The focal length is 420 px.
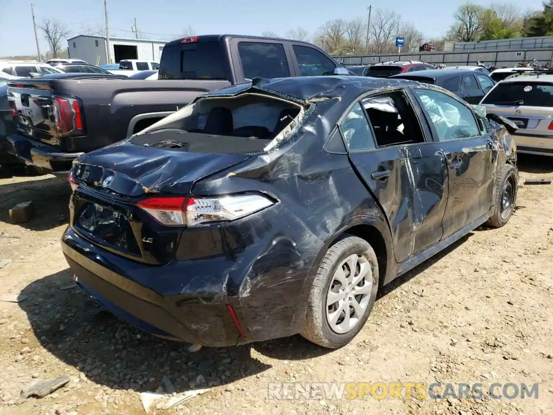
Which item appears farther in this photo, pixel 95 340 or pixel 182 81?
pixel 182 81

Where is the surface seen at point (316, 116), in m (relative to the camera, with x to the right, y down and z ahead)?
(0.24, -0.56, 2.59)

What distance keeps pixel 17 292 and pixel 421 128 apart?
139 inches

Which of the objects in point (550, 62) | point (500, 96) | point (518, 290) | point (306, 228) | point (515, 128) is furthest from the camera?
point (550, 62)

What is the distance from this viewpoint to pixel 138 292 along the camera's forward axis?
2184 millimetres

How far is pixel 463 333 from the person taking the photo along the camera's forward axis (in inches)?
115

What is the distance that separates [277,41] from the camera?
5746 mm

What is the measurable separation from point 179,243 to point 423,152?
2.04 metres

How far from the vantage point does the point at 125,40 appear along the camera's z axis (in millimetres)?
40531

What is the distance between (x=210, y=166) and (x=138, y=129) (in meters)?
2.94

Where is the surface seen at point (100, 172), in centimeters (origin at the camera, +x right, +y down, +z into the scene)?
(-103, -21, 247)

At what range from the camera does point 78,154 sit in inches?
168

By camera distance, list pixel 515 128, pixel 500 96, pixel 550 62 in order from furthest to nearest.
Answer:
pixel 550 62 → pixel 500 96 → pixel 515 128

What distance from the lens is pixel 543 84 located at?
7.34 meters

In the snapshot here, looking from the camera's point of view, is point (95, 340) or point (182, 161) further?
point (95, 340)

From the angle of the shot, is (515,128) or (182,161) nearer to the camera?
(182,161)

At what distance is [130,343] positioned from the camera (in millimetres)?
2787

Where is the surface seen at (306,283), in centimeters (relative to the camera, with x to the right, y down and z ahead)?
(16, 42, 231)

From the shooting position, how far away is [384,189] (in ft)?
9.16

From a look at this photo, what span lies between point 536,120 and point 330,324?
6385 mm

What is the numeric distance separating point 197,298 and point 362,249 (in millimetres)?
1122

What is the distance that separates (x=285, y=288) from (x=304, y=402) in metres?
0.66

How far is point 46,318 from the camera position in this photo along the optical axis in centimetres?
306
